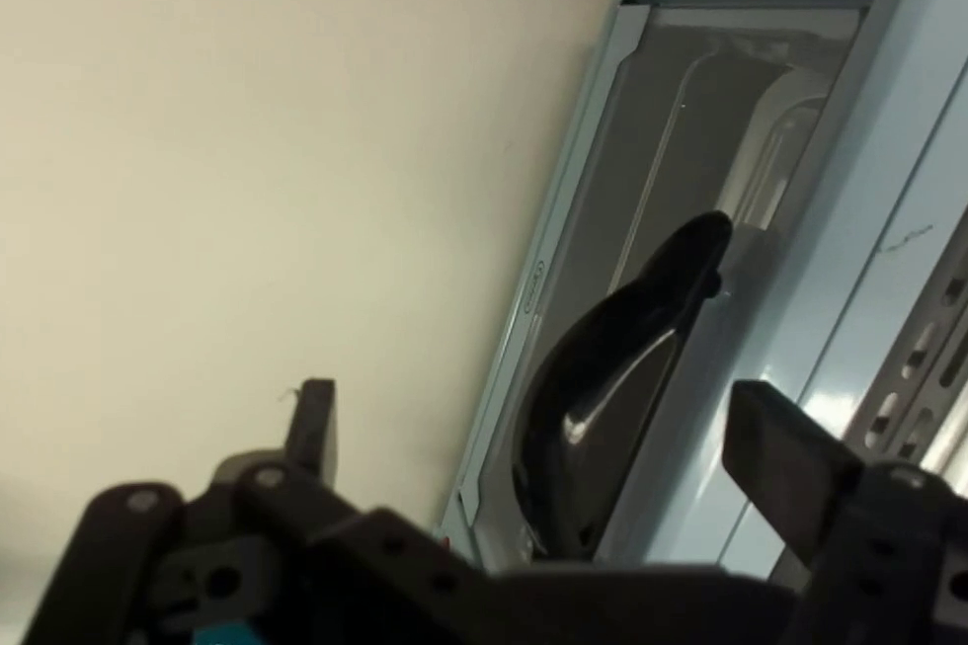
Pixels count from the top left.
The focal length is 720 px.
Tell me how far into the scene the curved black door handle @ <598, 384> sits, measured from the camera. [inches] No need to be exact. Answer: 8 inches
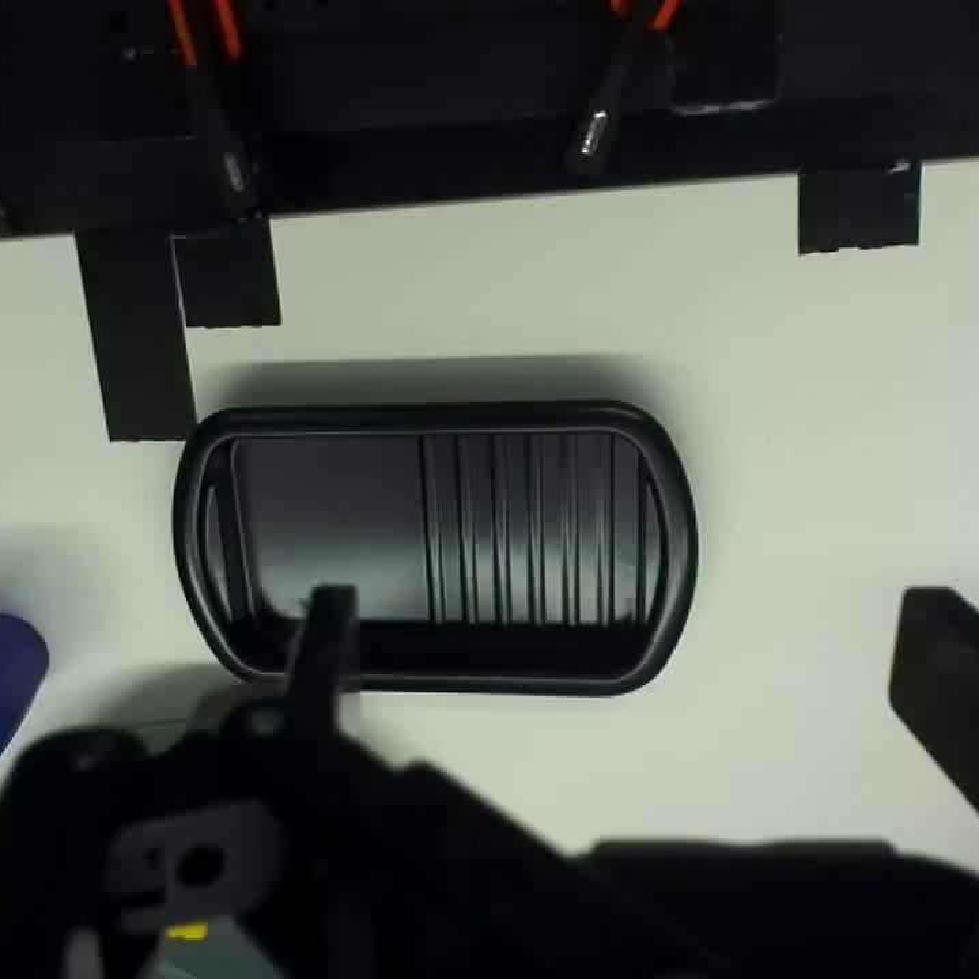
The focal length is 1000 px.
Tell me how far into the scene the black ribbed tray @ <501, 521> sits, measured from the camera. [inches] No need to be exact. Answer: 20 inches
